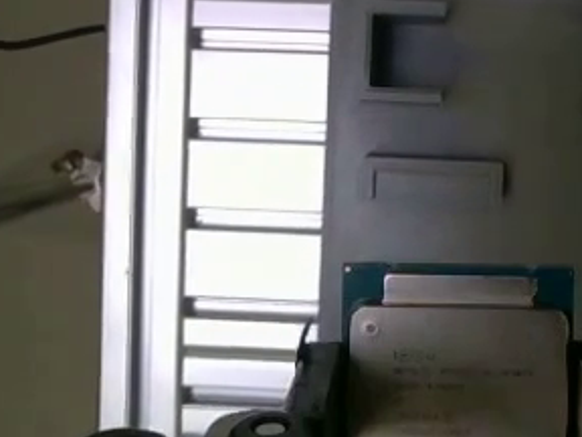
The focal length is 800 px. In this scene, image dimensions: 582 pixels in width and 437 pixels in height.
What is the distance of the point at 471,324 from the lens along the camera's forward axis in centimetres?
15.4

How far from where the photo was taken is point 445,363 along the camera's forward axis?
0.156 meters

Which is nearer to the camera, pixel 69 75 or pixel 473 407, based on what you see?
pixel 473 407

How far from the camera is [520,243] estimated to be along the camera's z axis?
336 millimetres

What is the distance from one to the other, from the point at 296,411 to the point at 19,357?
1.236 meters

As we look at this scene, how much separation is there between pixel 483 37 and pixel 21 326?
1.094 meters

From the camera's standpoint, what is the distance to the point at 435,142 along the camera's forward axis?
33.5 cm

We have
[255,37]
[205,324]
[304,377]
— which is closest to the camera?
[304,377]

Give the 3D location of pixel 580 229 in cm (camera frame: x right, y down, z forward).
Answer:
(12.4, 0.5, 33.2)

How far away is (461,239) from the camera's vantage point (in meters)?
0.339

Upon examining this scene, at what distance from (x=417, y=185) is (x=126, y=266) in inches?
5.29

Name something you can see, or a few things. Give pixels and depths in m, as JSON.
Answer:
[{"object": "fixture plate", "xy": [554, 158], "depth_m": 0.329}, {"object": "cpu", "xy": [457, 409], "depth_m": 0.156}]

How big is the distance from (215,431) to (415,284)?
0.051 m

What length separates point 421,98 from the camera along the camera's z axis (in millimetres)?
297

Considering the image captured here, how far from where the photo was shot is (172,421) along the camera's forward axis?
378 mm

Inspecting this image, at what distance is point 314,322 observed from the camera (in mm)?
363

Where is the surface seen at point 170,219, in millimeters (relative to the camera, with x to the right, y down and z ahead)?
(-52, 0, 365)

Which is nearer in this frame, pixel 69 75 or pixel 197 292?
pixel 197 292
